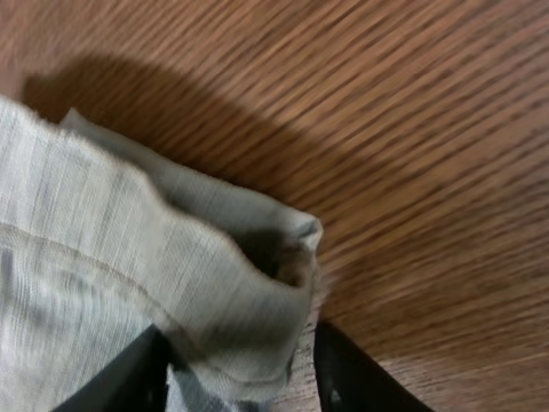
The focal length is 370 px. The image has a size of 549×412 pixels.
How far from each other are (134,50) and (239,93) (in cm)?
3.0

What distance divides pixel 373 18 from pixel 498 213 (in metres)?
0.048

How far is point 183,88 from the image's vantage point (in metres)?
0.090

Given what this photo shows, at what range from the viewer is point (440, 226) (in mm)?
84

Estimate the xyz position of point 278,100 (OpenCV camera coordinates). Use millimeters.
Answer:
(1, -24, 85)

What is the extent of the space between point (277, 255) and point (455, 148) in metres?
0.047

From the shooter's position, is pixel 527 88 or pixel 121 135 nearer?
pixel 527 88

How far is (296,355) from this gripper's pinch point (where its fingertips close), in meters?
0.016

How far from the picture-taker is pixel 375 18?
76mm

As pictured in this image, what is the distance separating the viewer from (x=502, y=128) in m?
0.076

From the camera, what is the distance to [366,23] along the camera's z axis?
0.077m

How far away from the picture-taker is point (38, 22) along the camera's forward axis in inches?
3.75

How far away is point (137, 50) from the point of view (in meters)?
0.090

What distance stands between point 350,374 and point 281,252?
34mm

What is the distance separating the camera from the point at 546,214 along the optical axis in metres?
0.078

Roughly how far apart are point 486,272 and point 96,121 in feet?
0.340

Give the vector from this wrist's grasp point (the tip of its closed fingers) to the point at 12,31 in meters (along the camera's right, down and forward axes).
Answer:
(-0.067, -0.083, 0.003)

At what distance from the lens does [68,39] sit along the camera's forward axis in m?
0.094

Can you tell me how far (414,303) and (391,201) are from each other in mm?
25

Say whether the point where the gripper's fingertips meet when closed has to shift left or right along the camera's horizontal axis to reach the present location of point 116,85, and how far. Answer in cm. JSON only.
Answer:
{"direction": "left", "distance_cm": 3.5}

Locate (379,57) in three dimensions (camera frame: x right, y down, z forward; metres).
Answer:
(0.022, -0.031, 0.078)

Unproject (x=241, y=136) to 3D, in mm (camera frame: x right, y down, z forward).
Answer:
(-8, -17, 89)
